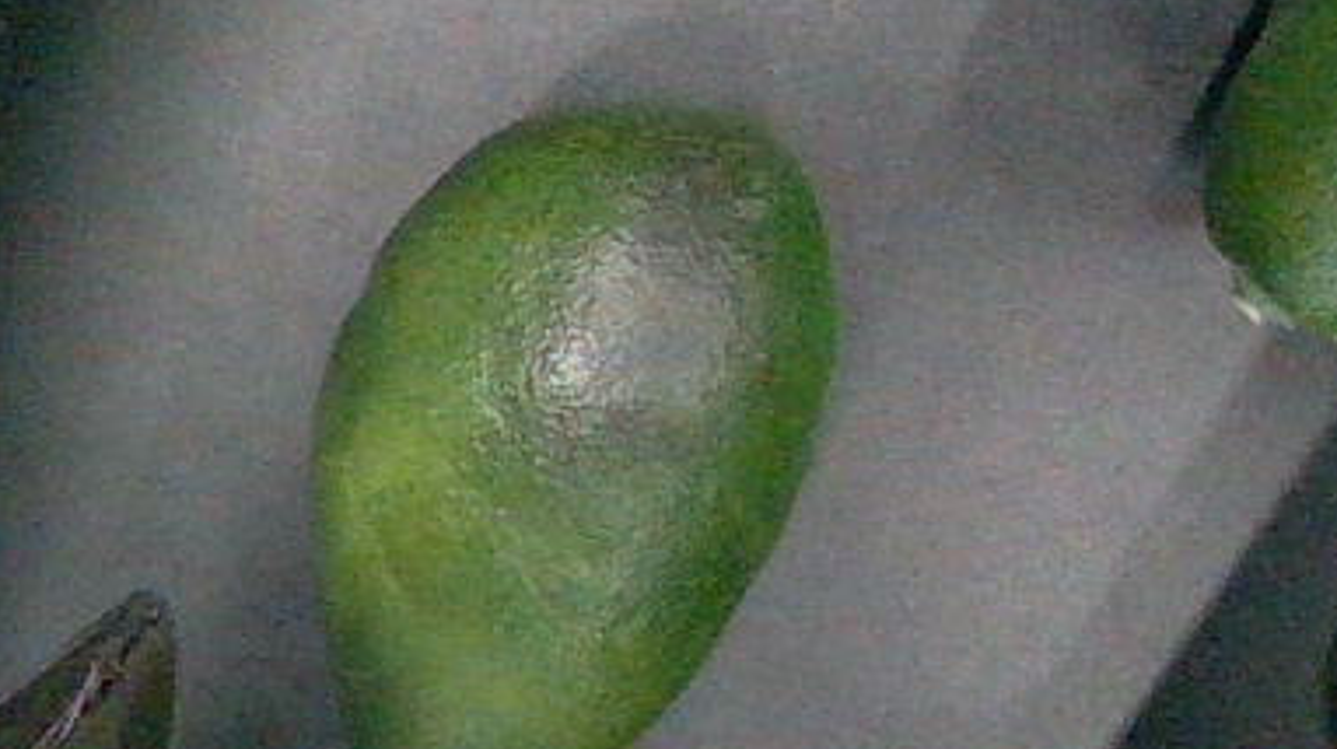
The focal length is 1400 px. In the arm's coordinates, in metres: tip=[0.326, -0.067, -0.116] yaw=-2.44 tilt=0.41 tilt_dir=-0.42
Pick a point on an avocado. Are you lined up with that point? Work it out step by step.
Avocado: at (575, 453)
Where the gripper would land: (791, 485)
Offset right in the picture ≈ -0.022 m
Offset up in the picture ≈ 0.004 m
Picture right, in the arm's axes = (cos(yaw), sin(yaw)) = (cos(-2.44), sin(-2.44)) = (-0.764, -0.645)
Picture up, in the arm's axes = (-sin(yaw), cos(yaw)) = (0.645, -0.764)
Move = offset right × picture right + offset up × picture up = -0.022 × (-0.764, -0.645) + 0.004 × (0.645, -0.764) = (0.019, 0.011) m
New position = tip + move = (0.326, -0.067) + (0.019, 0.011) = (0.345, -0.056) m
Distance to move = √(0.019² + 0.011²) = 0.022 m
Lined up (within 0.02 m)? 0.022 ≥ 0.02, so no
